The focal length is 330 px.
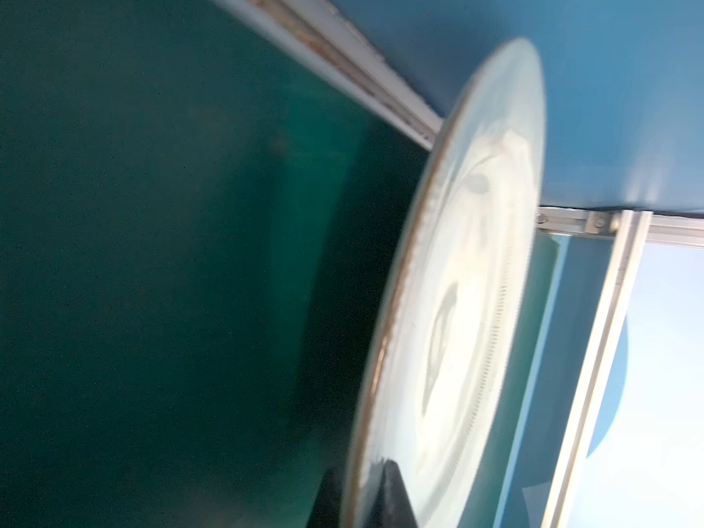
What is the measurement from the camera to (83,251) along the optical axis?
56 millimetres

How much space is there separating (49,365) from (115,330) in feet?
0.034

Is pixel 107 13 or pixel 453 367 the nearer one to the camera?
pixel 107 13

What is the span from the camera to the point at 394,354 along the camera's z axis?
67 millimetres

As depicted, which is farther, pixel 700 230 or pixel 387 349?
pixel 700 230

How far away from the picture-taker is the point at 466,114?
0.083 meters

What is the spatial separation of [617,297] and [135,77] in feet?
1.739

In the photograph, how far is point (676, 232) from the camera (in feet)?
1.400

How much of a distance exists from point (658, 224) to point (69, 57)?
0.585 meters

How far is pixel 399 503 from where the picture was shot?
0.073 m

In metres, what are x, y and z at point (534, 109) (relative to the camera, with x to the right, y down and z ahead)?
(0.074, -0.058, 0.140)

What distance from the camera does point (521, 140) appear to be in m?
0.144

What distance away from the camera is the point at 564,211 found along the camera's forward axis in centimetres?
46.5

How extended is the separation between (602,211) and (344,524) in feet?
1.703

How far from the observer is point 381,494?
7.6cm

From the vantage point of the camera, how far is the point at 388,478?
0.081 metres

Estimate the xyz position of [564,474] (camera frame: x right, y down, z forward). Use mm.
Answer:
(300, 277, 444)

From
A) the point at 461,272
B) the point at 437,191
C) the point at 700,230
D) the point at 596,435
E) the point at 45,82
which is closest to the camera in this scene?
the point at 45,82

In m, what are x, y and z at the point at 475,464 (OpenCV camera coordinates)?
(0.075, 0.113, 0.191)

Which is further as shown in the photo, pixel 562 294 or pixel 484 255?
pixel 562 294

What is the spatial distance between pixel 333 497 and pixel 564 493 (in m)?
0.546

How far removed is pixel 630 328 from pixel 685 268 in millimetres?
92

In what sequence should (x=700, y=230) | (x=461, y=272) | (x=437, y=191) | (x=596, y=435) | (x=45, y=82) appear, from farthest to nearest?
(x=596, y=435) > (x=700, y=230) > (x=461, y=272) > (x=437, y=191) > (x=45, y=82)
